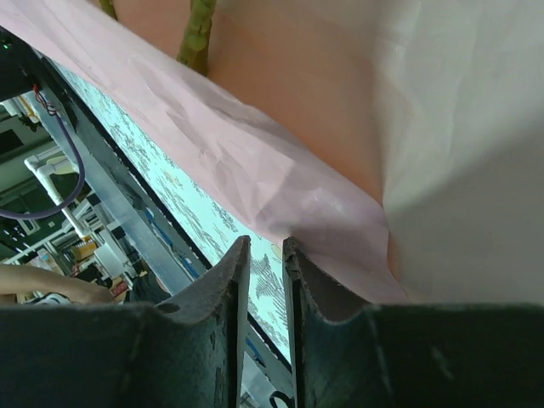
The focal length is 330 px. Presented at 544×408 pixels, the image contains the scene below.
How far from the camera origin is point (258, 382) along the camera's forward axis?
0.510 metres

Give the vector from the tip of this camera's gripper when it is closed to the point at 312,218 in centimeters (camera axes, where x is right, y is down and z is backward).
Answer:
(1.7, -1.3, 2.9)

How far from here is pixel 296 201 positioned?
0.400 ft

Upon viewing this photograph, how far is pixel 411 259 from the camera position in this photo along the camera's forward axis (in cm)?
9.4

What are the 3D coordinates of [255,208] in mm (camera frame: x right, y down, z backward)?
(-7, 2, -149)

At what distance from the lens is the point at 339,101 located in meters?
0.081

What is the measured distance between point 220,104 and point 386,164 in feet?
0.211

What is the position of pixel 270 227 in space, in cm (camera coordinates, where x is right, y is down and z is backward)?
(0.0, 1.0, -15.1)

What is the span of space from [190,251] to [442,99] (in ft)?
0.992

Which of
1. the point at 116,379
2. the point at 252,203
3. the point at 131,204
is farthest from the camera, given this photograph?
the point at 131,204

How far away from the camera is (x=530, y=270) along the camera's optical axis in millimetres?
69

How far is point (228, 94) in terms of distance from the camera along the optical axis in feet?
0.371

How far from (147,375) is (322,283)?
0.062 m

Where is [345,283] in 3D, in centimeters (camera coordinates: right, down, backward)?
(3.0, 3.1, -13.2)

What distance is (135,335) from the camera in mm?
33

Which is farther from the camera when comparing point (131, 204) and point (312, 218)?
point (131, 204)

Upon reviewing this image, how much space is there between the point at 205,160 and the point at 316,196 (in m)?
0.067

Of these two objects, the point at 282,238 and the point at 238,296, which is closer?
the point at 238,296

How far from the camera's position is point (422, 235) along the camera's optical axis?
0.086 m

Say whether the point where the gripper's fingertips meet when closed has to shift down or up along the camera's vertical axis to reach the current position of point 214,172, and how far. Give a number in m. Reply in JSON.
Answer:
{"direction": "up", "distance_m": 0.033}

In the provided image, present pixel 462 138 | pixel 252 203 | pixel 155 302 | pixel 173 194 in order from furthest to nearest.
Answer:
pixel 155 302
pixel 173 194
pixel 252 203
pixel 462 138

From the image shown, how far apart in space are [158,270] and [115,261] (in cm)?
39.9

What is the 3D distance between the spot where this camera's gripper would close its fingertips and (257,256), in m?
0.049

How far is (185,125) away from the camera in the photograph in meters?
0.144

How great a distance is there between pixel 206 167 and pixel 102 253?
1025 mm

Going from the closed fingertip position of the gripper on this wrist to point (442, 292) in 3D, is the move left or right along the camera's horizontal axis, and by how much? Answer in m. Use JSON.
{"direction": "right", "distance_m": 0.050}

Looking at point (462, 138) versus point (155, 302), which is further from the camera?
point (155, 302)
